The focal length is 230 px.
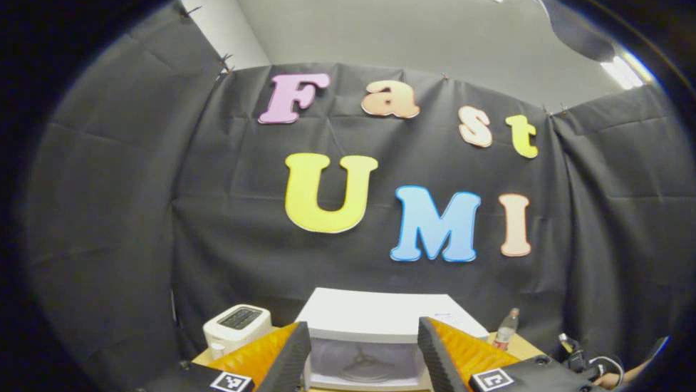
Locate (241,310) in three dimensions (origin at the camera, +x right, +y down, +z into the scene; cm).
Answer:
(-33.7, 38.4, 56.3)

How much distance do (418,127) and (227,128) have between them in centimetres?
83.1

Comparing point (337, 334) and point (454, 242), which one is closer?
point (337, 334)

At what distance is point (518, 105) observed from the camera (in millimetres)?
911

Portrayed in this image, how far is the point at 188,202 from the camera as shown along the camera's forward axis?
786 mm

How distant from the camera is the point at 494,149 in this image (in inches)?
34.45

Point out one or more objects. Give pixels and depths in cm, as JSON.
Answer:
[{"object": "microwave", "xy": [375, 331], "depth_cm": 37.6}, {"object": "bottle", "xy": [506, 328], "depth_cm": 47.0}, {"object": "toaster", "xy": [235, 324], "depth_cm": 46.6}]

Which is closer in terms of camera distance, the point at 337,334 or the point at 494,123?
the point at 337,334

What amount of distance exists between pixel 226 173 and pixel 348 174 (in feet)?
1.620

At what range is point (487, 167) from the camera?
862 millimetres

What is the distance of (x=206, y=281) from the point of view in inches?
28.97

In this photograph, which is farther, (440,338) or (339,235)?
(339,235)

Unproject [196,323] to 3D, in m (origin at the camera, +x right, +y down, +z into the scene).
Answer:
(-0.702, 0.609, 0.693)

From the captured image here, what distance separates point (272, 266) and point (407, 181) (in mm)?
629

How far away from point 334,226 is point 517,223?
801mm

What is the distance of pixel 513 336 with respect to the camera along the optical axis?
56.2 cm

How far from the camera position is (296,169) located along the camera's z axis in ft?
2.800

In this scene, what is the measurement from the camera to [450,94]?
916 mm
